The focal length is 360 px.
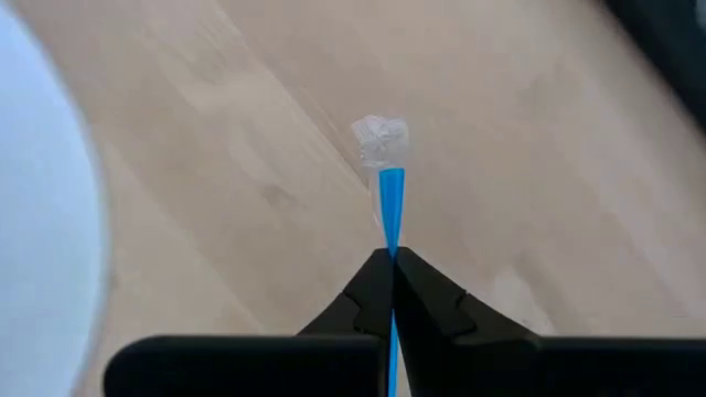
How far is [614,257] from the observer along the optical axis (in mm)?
190

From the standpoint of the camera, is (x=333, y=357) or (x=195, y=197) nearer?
(x=333, y=357)

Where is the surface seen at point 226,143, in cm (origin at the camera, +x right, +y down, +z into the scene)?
(-6.9, -3.1, 19.4)

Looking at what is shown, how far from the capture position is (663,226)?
0.189 m

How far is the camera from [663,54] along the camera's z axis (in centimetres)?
17.9

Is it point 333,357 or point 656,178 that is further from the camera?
point 656,178

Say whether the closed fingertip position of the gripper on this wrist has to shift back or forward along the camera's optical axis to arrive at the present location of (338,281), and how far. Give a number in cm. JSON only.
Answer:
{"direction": "forward", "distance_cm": 8.4}

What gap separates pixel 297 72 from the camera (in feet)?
0.634

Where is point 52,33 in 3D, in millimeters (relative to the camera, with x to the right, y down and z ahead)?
(-166, -92, 195)

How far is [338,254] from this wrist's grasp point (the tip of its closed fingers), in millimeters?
87

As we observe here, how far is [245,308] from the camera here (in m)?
0.194

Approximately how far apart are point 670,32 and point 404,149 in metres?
0.142

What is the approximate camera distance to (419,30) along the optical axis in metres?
0.192

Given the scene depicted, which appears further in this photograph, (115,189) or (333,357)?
(115,189)

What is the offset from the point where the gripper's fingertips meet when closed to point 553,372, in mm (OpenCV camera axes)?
(9, -1, -74)

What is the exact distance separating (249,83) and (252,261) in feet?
0.320

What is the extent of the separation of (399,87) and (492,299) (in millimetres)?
125

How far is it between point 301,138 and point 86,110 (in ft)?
0.395

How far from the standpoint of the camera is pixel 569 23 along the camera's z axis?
0.622 ft

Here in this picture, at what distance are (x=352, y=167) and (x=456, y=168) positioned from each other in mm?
56

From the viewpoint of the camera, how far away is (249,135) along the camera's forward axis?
194 millimetres

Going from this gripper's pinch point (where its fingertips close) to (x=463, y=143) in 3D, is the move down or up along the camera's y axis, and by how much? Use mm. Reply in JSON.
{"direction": "up", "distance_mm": 49}

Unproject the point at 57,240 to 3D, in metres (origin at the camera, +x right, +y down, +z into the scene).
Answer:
(-0.163, 0.022, 0.194)

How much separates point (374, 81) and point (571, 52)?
107mm

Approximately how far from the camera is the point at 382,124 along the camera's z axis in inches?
7.56
